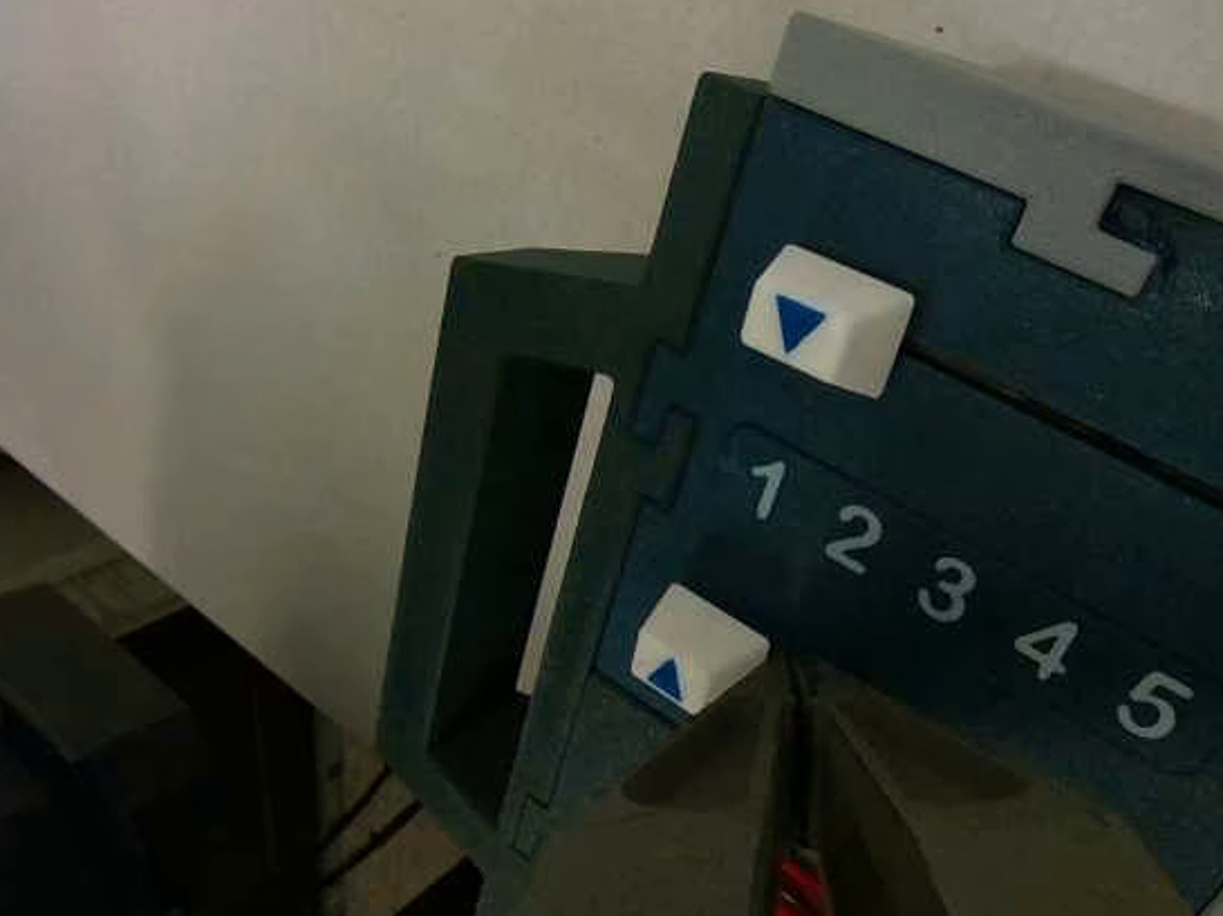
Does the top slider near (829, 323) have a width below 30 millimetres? yes
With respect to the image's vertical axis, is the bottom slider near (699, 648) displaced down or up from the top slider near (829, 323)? down
